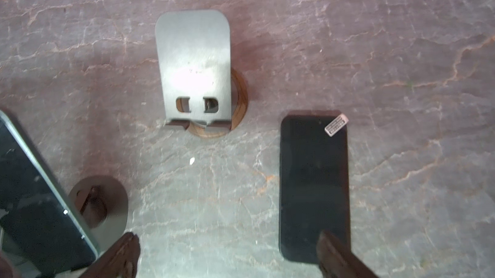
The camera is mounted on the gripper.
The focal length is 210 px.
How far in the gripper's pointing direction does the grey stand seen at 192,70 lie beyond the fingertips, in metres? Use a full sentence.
The forward distance from the fingertips along the gripper's axis to the grey stand seen at 192,70 is 0.136 metres.
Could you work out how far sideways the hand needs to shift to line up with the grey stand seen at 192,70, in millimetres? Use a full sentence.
Laterally, the grey stand seen at 192,70 lies away from the gripper tips by 27 millimetres to the left.
